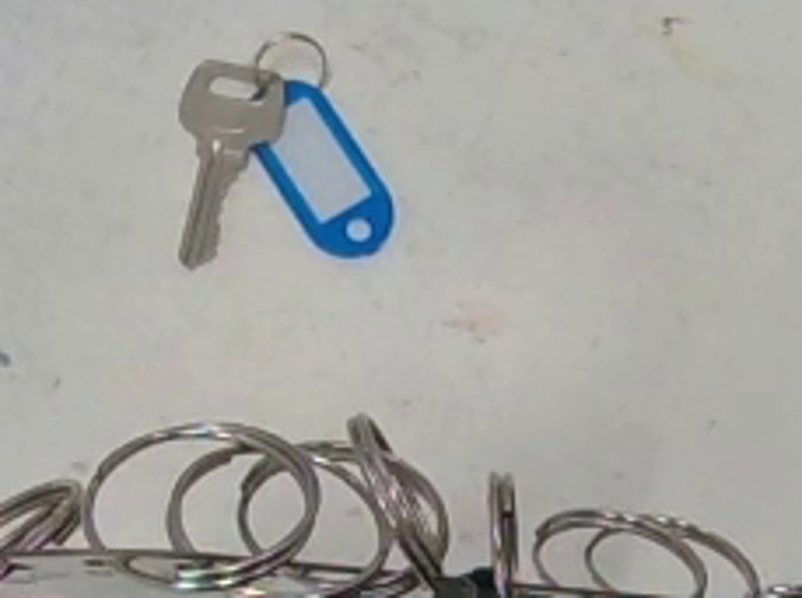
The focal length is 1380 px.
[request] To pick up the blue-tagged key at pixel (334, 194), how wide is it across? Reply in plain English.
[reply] Looks like 2.2 centimetres.
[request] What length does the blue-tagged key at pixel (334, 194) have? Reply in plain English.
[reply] I make the blue-tagged key at pixel (334, 194) about 4.1 centimetres.
